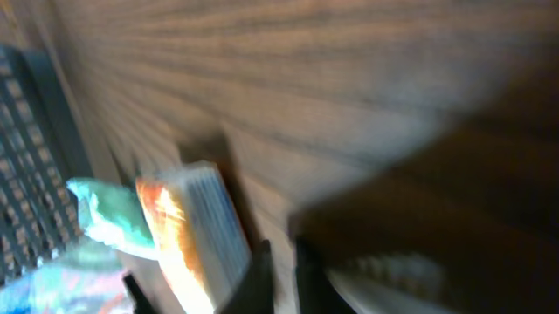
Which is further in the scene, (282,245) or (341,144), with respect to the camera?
(282,245)

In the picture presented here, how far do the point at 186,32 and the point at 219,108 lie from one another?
3.0 cm

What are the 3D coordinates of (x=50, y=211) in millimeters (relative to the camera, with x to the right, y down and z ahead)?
(-361, 89, 446)

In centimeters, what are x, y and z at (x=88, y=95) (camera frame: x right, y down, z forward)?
(-19.1, -6.1, 28.5)

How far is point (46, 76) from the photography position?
403 mm

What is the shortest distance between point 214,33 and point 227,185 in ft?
0.196

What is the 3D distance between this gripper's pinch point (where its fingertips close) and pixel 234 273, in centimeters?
3.3

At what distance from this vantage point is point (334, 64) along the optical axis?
0.203 ft

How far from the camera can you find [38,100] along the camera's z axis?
1.317ft

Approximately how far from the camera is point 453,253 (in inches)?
2.21

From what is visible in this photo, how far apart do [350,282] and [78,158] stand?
515 millimetres

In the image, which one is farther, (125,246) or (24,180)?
(24,180)

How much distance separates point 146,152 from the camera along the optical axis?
19.7cm

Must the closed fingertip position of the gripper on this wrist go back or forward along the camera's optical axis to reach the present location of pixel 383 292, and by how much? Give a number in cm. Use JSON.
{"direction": "back", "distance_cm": 2.1}

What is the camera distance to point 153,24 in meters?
0.121

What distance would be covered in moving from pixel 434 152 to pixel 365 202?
2.2 cm

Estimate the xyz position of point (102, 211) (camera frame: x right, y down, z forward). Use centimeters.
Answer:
(-13.7, 4.4, 22.1)

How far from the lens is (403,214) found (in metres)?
0.062

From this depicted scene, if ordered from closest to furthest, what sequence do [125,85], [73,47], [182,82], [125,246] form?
[182,82] → [125,85] → [125,246] → [73,47]

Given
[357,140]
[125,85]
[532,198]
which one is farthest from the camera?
[125,85]

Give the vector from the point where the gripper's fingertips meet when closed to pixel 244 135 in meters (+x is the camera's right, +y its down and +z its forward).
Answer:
(-0.011, -0.042, 0.003)

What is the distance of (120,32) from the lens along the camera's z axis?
0.155 meters

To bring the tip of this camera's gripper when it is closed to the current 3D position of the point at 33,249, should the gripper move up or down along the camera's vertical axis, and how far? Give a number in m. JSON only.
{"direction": "down", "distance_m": 0.113}

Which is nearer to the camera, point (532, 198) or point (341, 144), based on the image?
point (532, 198)

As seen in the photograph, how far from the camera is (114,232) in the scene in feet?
0.749

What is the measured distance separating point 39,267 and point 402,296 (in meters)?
0.592
